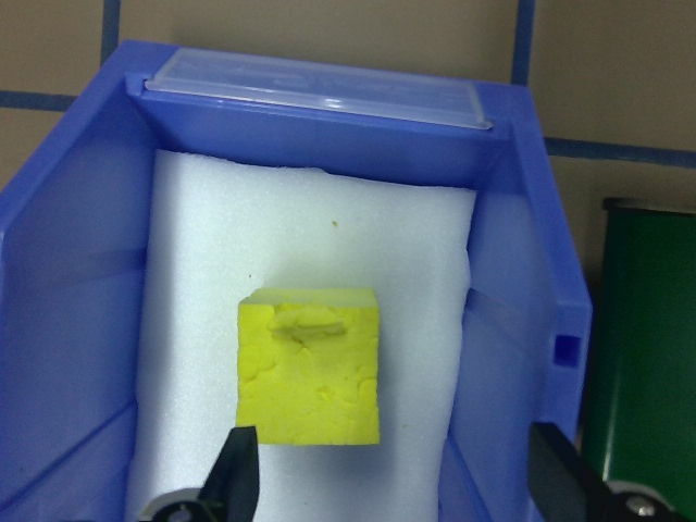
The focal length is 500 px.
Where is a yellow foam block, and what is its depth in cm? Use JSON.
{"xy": [308, 342], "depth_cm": 20.3}
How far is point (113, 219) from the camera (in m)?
0.23
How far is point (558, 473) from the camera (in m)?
0.12
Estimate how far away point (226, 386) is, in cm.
26.8
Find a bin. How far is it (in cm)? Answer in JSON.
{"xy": [76, 203], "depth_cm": 19.7}
